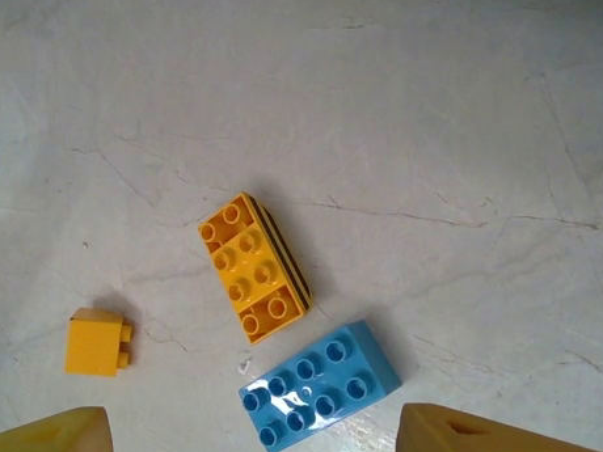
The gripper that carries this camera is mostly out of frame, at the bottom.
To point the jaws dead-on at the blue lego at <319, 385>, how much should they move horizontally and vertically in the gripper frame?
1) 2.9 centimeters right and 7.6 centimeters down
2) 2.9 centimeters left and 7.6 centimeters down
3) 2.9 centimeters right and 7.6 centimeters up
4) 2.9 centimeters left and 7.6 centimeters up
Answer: 1
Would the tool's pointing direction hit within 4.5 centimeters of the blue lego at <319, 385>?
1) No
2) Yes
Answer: 1
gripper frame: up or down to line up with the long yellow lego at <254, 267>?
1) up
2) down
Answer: 2
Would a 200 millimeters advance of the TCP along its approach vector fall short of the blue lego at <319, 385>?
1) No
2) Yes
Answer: 1
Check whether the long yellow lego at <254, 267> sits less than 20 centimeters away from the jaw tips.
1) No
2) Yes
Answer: 2
